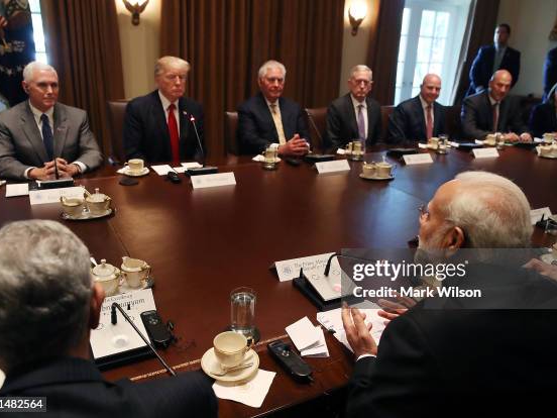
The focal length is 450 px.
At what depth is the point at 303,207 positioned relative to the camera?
1.92m

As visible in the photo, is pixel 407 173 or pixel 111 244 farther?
pixel 407 173

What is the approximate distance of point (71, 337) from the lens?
648mm

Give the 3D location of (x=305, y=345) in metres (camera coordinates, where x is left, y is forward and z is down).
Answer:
(-0.06, 1.05, 0.32)

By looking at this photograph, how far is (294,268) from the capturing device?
4.46 ft

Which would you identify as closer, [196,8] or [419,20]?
[196,8]

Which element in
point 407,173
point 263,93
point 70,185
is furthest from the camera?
point 263,93

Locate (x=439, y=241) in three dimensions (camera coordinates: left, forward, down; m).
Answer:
(-0.36, 1.00, 0.07)

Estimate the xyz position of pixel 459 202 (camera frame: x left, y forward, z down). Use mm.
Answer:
(-390, 956, -14)

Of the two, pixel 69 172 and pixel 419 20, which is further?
pixel 419 20

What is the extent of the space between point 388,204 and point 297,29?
11.3 ft

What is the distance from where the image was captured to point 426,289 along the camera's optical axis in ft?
4.26

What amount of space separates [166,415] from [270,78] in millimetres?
2888

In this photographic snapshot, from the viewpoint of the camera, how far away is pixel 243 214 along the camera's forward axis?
182 cm

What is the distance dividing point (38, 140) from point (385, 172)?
1.94 meters

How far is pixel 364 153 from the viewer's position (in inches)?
115

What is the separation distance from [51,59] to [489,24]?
220 inches

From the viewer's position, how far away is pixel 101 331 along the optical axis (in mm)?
1036

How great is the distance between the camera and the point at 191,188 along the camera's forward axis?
2.13 meters

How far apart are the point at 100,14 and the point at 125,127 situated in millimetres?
1598

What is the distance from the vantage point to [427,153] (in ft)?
9.65

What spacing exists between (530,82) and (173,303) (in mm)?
6947

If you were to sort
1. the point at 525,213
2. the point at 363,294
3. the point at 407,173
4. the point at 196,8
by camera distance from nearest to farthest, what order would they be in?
the point at 525,213, the point at 363,294, the point at 407,173, the point at 196,8
